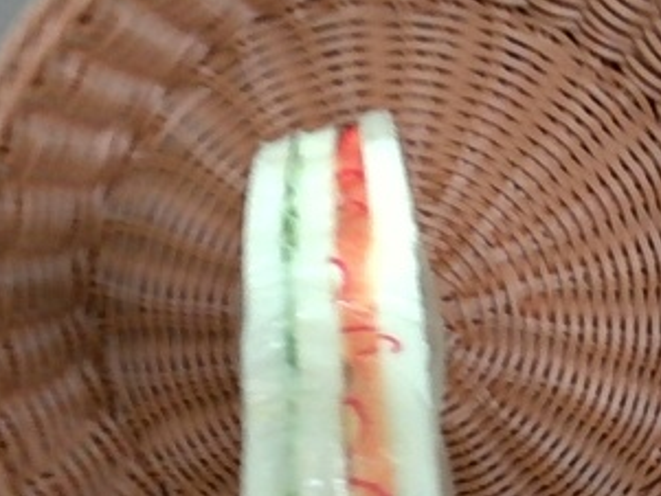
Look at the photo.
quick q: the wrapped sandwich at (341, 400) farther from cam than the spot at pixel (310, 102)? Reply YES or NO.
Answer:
NO.
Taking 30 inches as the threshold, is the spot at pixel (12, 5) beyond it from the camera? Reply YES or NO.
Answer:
NO.
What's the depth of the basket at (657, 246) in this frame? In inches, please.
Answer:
About 11.4 inches.
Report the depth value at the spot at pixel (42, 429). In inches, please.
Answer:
About 11.3 inches.
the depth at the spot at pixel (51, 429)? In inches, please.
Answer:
About 11.4 inches.
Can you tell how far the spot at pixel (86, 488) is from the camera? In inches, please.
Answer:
About 11.5 inches.
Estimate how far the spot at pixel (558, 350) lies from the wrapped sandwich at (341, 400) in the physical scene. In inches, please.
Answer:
About 4.6 inches.
